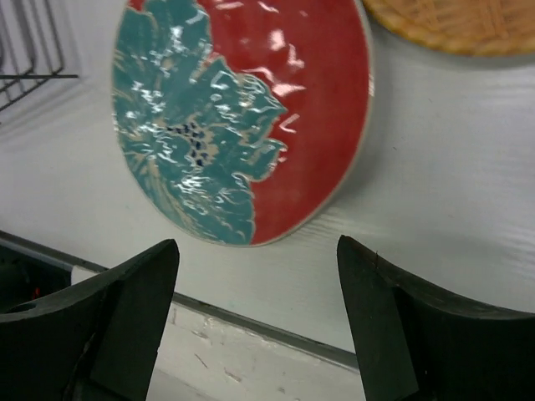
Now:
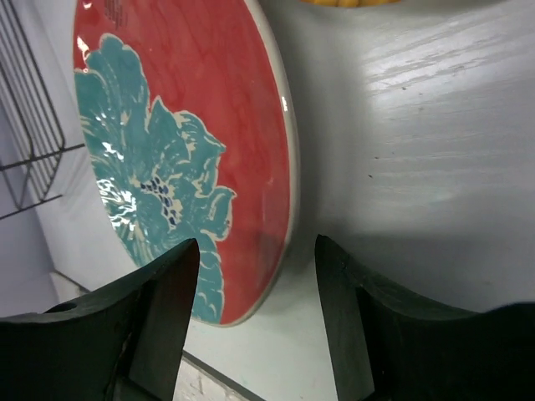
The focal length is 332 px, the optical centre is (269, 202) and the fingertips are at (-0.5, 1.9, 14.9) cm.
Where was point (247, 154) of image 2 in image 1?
[312, 119]
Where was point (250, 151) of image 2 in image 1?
[315, 118]
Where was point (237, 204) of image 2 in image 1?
[286, 156]
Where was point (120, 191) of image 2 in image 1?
[139, 129]
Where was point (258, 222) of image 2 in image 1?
[306, 170]
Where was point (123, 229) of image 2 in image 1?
[136, 163]
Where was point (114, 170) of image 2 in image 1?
[136, 108]
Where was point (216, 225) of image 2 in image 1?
[255, 168]
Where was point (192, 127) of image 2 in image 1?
[255, 88]
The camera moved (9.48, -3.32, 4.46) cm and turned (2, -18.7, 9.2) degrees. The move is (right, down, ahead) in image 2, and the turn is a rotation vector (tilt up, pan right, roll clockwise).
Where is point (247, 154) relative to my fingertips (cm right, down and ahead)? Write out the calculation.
In image 1: (312, 119)
Lens distortion: small
Corrected for the turn = (312, 119) rotated by (-2, 18.7, -9.2) degrees = (415, 108)
Disparity in x = 415 - 247 = 168 px
Pixels from centre = 415 - 269 = 146 px
Depth = (focal length * move right - pixels from centre * move ahead) / disparity = (332 * 9.48 - 146 * 4.46) / 168 = (3147.36 - 651.16) / 168 = 2496.2 / 168 = 14.9 cm
Right of the camera = (x - centre x) * depth / focal length = (247 - 269) * 14.9 / 332 = -1.0 cm
Down from the camera = (y - centre y) * depth / focal length = (154 - 202) * 14.9 / 332 = -2.2 cm
From the fingertips = (right, down, depth) - fingertips = (-1.0, -2.2, 14.9) - (-0.5, 1.9, 14.9) = (-0.5, -4.1, 0.0) cm
Would closing now pinch that exact spot? no
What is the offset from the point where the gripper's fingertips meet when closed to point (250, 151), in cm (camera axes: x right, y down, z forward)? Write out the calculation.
In image 1: (315, 118)
Lens distortion: small
Corrected for the turn = (315, 118) rotated by (-2, 18.7, -9.2) degrees = (418, 107)
Disparity in x = 418 - 250 = 168 px
Pixels from centre = 418 - 269 = 149 px
Depth = (focal length * move right - pixels from centre * move ahead) / disparity = (332 * 9.48 - 149 * 4.46) / 168 = (3147.36 - 664.54) / 168 = 2482.82 / 168 = 14.8 cm
Right of the camera = (x - centre x) * depth / focal length = (250 - 269) * 14.8 / 332 = -0.8 cm
Down from the camera = (y - centre y) * depth / focal length = (151 - 202) * 14.8 / 332 = -2.3 cm
From the fingertips = (right, down, depth) - fingertips = (-0.8, -2.3, 14.8) - (-0.5, 1.9, 14.9) = (-0.3, -4.2, -0.1) cm
Would closing now pinch that exact spot? no
